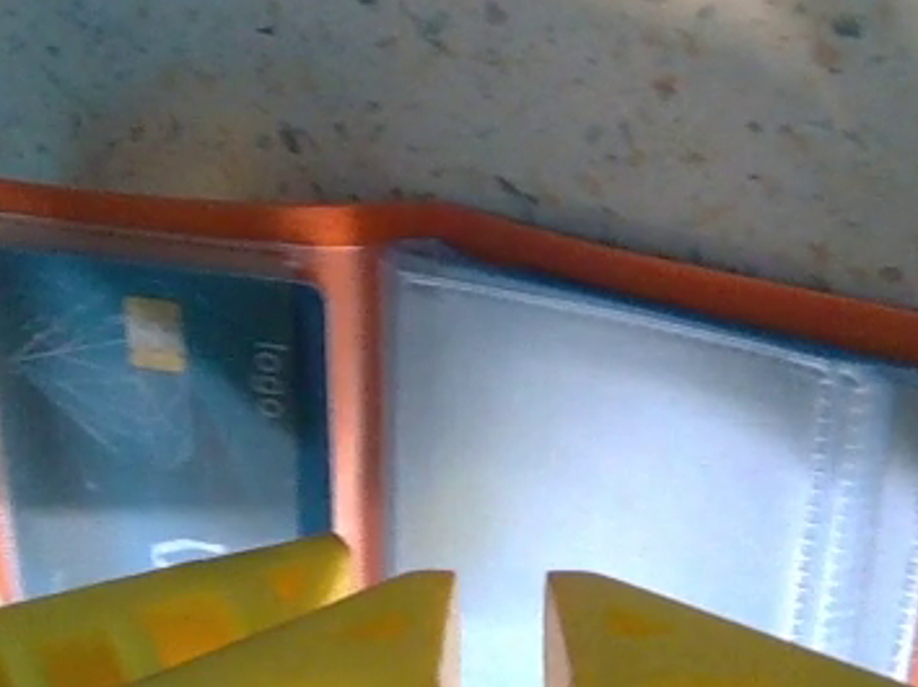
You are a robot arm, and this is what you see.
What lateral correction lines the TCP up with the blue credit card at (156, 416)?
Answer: 4.9 cm left
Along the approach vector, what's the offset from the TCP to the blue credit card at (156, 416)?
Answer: 5.2 cm
